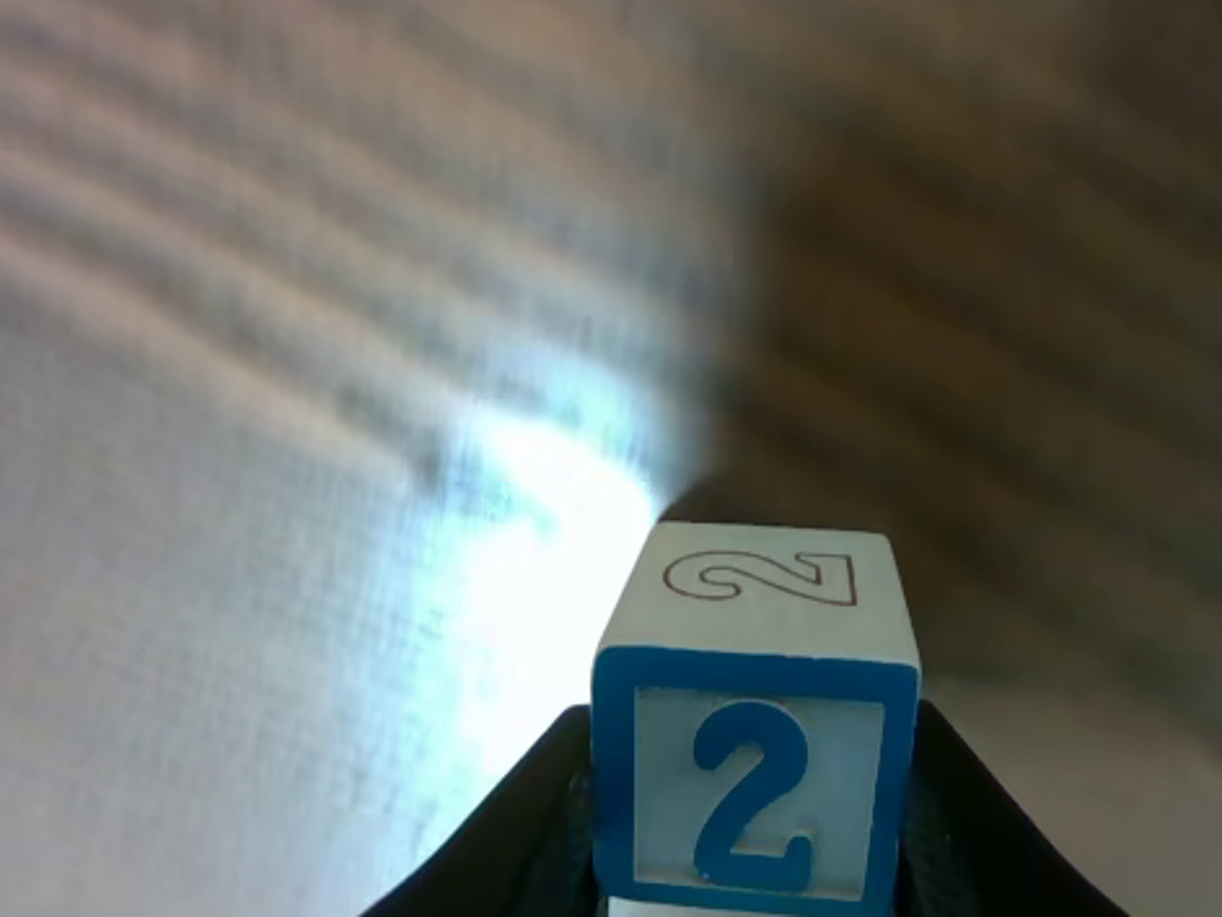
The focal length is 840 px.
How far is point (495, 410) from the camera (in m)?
0.103
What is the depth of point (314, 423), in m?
0.106
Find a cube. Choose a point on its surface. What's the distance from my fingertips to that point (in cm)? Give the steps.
Where the fingertips would meet: at (730, 749), depth ≈ 9.5 cm
Cube: at (759, 672), depth ≈ 7.8 cm
Forward = object depth - fingertip depth = 7.8 - 9.5 = -1.7 cm
Right of the fingertips ≈ 0.3 cm
Down from the fingertips ≈ -1.3 cm
Distance = √(forward² + right² + down²) = √((-1.7)² + 0.3² + (-1.3)²) = 2.2 cm
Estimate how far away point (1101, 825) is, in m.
0.114
